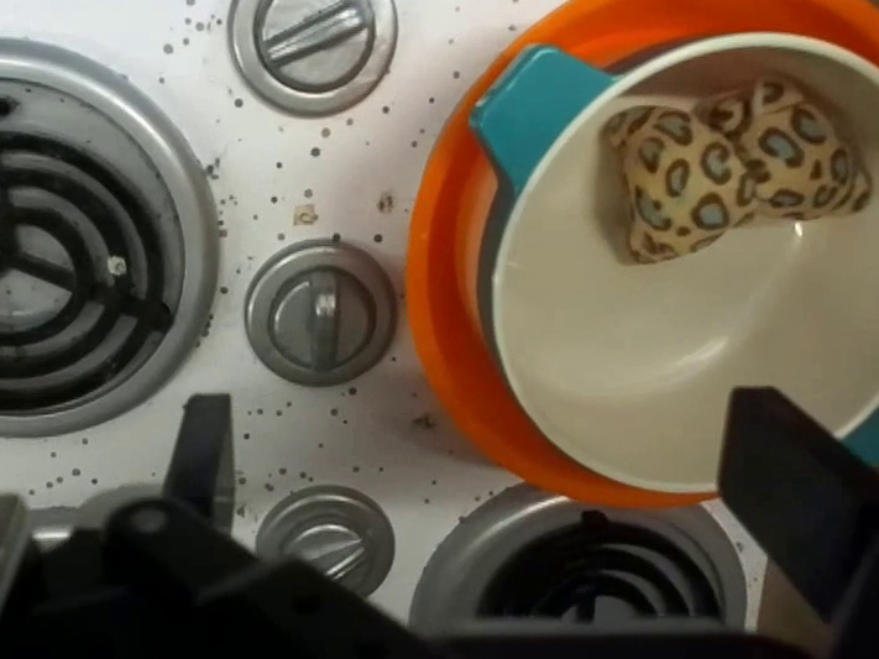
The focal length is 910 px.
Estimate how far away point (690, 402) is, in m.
0.290
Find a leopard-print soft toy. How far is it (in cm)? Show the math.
Position in the image: (731, 162)
Opposite edges: (719, 95), (751, 222)
Span in pixels = √((751 − 719)² + (222 − 95)²) = 131 px
Actual span ≈ 3.8 cm
Depth = focal length × actual span / span in pixels = 910 × 3.8 / 131 = 26.4 cm
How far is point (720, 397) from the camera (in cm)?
28.6
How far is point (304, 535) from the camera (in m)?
0.341
